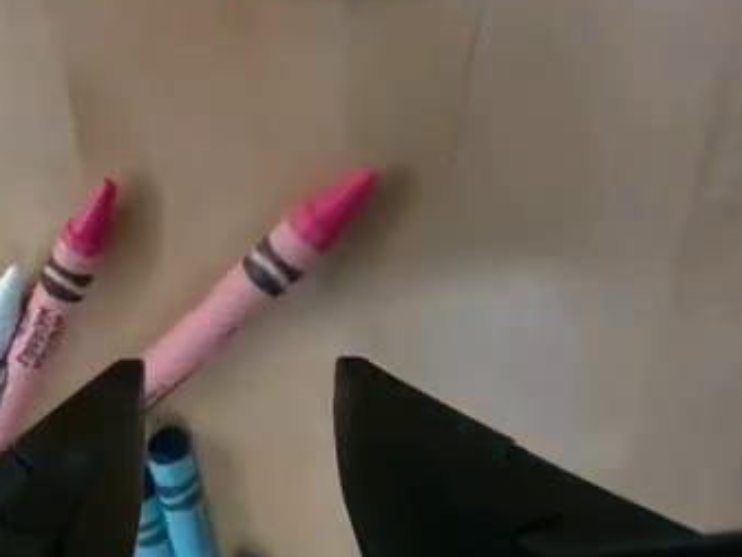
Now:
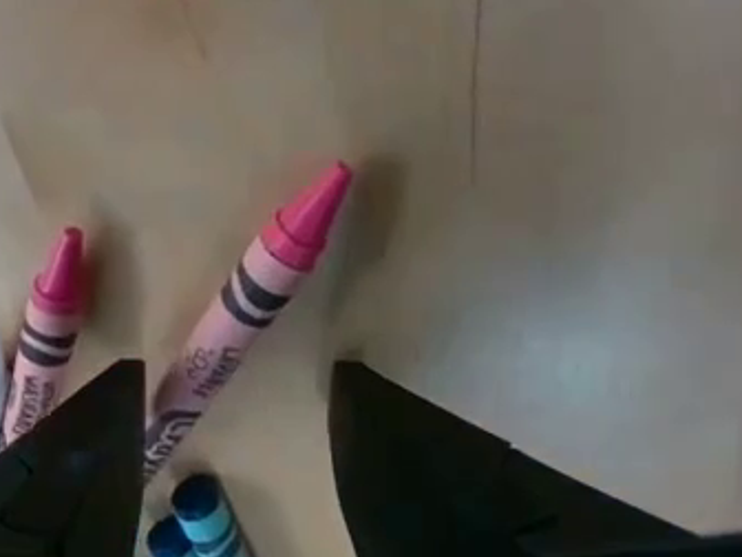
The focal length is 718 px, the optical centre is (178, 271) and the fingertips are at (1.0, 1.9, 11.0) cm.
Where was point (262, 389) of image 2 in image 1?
[256, 350]
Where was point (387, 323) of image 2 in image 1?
[377, 300]
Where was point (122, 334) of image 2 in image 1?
[136, 283]
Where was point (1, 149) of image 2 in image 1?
[59, 105]
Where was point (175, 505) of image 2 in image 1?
[150, 448]
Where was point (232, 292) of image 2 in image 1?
[253, 261]
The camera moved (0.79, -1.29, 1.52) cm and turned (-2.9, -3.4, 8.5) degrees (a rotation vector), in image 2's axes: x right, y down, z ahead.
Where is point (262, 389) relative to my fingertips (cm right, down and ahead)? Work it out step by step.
Match in image 1: (256, 350)
Lens distortion: small
Without the rotation = (256, 350) rotated by (2.9, 3.4, -8.5) degrees = (307, 298)
Disparity in y = 298 - 389 = -91 px
Pixels from centre = 298 - 271 = 27 px
Depth = (focal length * move down - pixels from centre * move ahead) / disparity = (718 * (-1.29) - 27 * 1.52) / (-91) = (-926.22 - 41.04) / (-91) = -967.26 / (-91) = 10.6 cm
Right of the camera = (x - centre x) * depth / focal length = (262 - 178) * 10.6 / 718 = 1.2 cm
Down from the camera = (y - centre y) * depth / focal length = (389 - 271) * 10.6 / 718 = 1.7 cm
From the fingertips = (right, down, depth) - fingertips = (1.2, 1.7, 10.6) - (1.0, 1.9, 11.0) = (0.2, -0.2, -0.4) cm
Between the fingers? yes
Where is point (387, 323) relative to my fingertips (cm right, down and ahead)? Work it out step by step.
Match in image 1: (377, 300)
Lens distortion: small
Without the rotation = (377, 300) rotated by (2.9, 3.4, -8.5) degrees = (423, 230)
Disparity in y = 230 - 323 = -93 px
Pixels from centre = 230 - 271 = -41 px
Depth = (focal length * move down - pixels from centre * move ahead) / disparity = (718 * (-1.29) - (-41) * 1.52) / (-93) = (-926.22 - (-62.32)) / (-93) = -863.9 / (-93) = 9.3 cm
Right of the camera = (x - centre x) * depth / focal length = (387 - 178) * 9.3 / 718 = 2.7 cm
Down from the camera = (y - centre y) * depth / focal length = (323 - 271) * 9.3 / 718 = 0.7 cm
From the fingertips = (right, down, depth) - fingertips = (2.7, 0.7, 9.3) - (1.0, 1.9, 11.0) = (1.7, -1.2, -1.7) cm
Between the fingers? maybe
